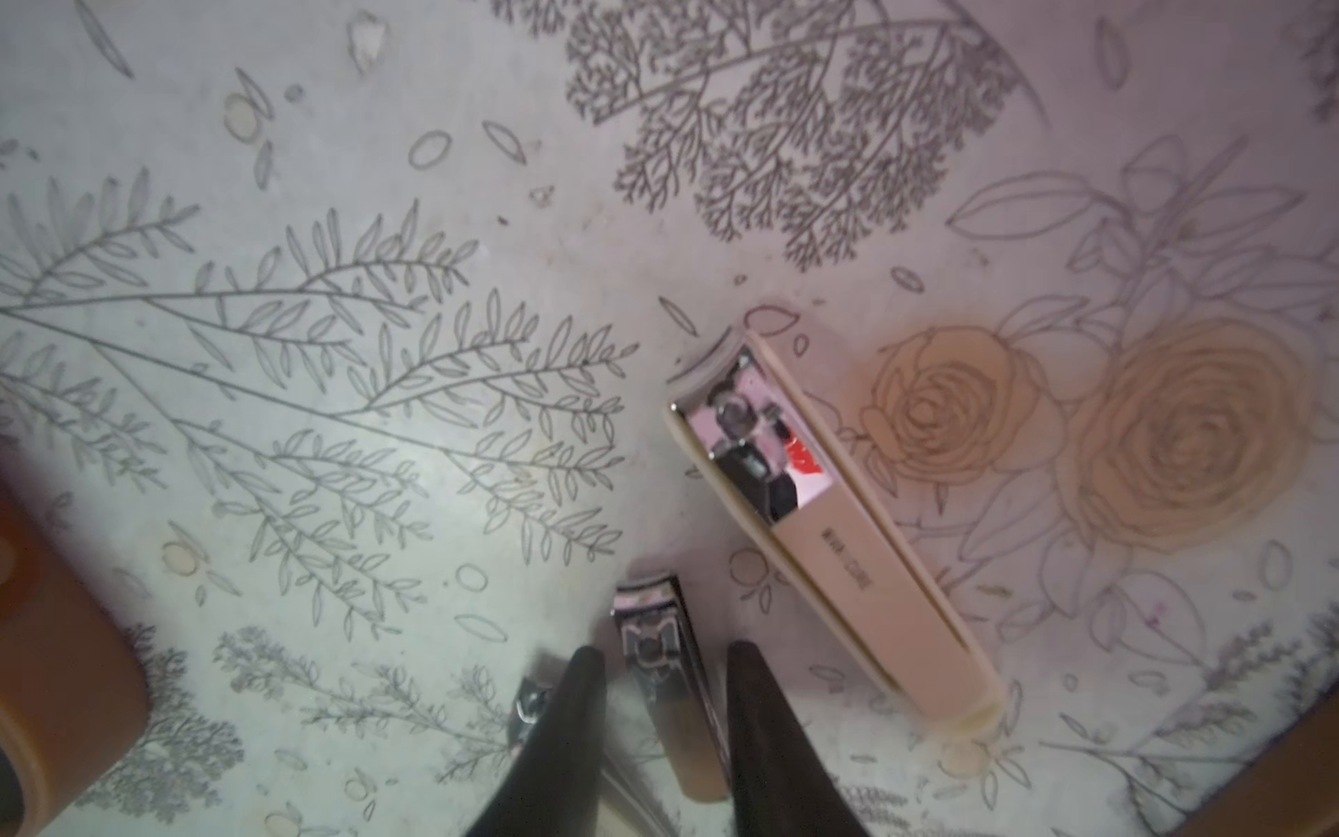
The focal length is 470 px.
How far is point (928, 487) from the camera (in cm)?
8.5
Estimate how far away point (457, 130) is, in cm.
7.4
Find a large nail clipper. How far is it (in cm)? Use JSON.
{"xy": [841, 536], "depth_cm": 7.4}
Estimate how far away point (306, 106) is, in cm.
7.4
